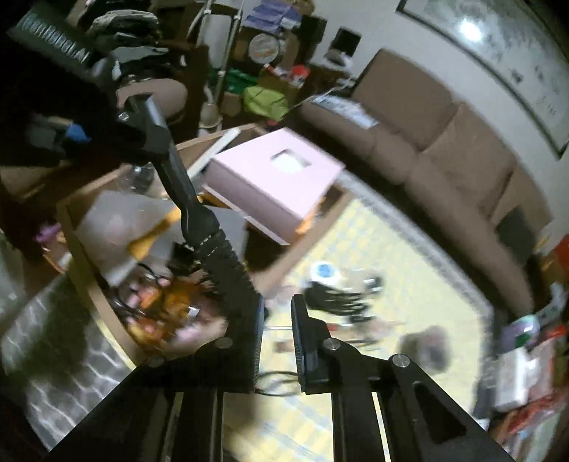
Distance between the spot at pixel <177, 131> and the spot at pixel <452, 257> please
Answer in mm. No need to be exact. Answer: 1359 millimeters
Please identify which of the spot at pixel <409, 320> and the spot at pixel <452, 257> is nearest the camera. Answer: The spot at pixel <409, 320>
does the spot at pixel <444, 104> sit closer to the lens than the spot at pixel <230, 200> does
Return a boolean. Answer: False
Between the spot at pixel <444, 104> and the spot at pixel <335, 84>, what's the distance? Answer in mm. No need to be exact. Answer: 744 millimeters
